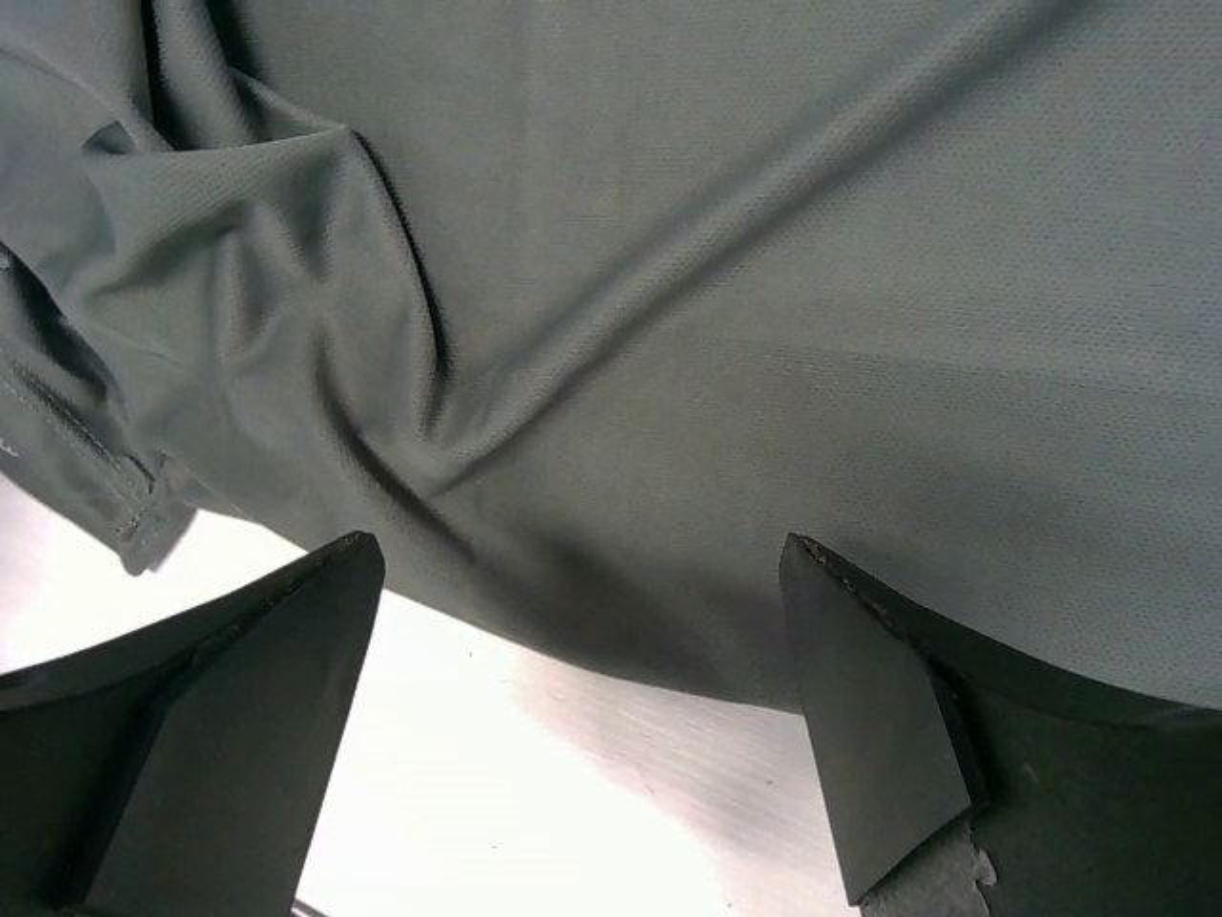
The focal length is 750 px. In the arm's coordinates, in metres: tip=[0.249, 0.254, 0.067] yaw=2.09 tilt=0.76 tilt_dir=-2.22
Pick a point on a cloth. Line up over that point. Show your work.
Cloth: at (764, 287)
Going straight down, the gripper lands at: (658, 495)
Error right in the picture ≈ 0.026 m
Error up in the picture ≈ 0.053 m
Picture right, in the arm's axes = (cos(yaw), sin(yaw)) = (cos(2.09), sin(2.09)) = (-0.496, 0.868)
Picture up, in the arm's axes = (-sin(yaw), cos(yaw)) = (-0.868, -0.496)
Move = error right × picture right + error up × picture up = 0.026 × (-0.496, 0.868) + 0.053 × (-0.868, -0.496) = (-0.059, -0.004) m
Goal = tip + move = (0.249, 0.254) + (-0.059, -0.004) = (0.190, 0.250) m
Length of the move = √((-0.059)² + (-0.004)²) = 0.059 m
Lined up already (within 0.02 m)? 0.059 ≥ 0.02, so no
